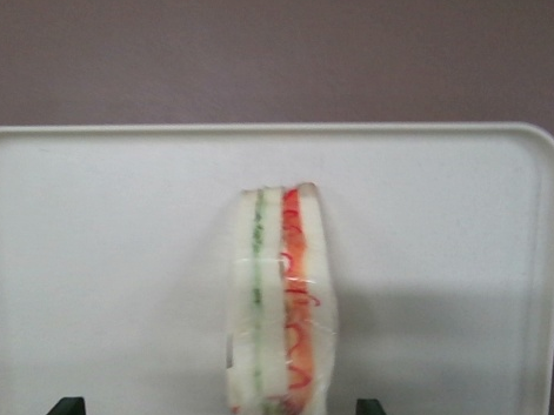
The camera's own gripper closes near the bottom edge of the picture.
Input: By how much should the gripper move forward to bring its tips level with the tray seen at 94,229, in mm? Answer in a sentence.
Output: Counting only the direction the gripper points, the tray seen at 94,229 is ahead of the jaw tips by 142 mm.
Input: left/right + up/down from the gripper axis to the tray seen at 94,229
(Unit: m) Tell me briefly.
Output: Go 0.093 m left and 0.049 m up.
